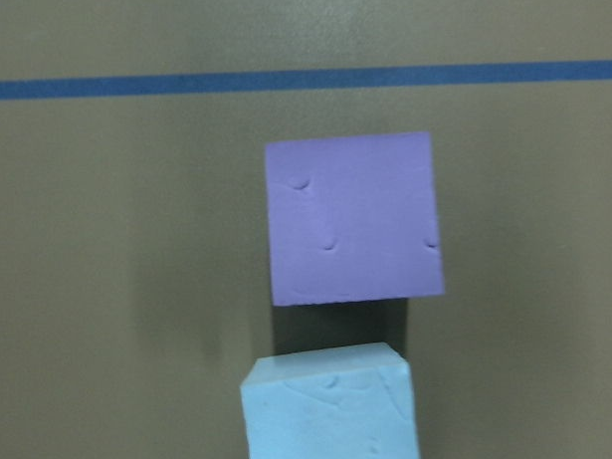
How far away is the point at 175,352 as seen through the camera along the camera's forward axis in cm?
25.2

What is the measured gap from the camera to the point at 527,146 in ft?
0.831

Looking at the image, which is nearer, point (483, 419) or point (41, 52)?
point (483, 419)

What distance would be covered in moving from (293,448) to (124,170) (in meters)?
0.173

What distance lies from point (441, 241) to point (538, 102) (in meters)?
0.095

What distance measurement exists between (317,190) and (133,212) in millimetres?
121

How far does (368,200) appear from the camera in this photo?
0.192 m

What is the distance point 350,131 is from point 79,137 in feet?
0.511

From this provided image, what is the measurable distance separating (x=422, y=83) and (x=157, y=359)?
21.3cm

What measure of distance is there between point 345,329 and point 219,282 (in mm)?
74

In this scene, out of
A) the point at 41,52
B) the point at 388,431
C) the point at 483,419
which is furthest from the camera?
the point at 41,52

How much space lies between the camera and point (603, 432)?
240 millimetres

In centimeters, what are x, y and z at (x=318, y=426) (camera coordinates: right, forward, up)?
(0.5, 18.4, -7.9)

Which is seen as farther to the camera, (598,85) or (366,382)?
(598,85)

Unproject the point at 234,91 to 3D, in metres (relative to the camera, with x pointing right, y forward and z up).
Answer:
(-0.041, 0.262, 0.079)

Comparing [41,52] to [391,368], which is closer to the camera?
[391,368]

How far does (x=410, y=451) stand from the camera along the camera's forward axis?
0.595 ft

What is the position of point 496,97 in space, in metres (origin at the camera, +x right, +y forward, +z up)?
(0.106, 0.256, 0.074)

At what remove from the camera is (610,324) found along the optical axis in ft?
0.802

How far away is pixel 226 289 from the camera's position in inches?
9.96

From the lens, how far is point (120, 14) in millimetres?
268

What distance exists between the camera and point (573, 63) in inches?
10.06

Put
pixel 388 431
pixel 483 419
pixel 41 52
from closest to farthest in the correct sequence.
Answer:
pixel 388 431 < pixel 483 419 < pixel 41 52
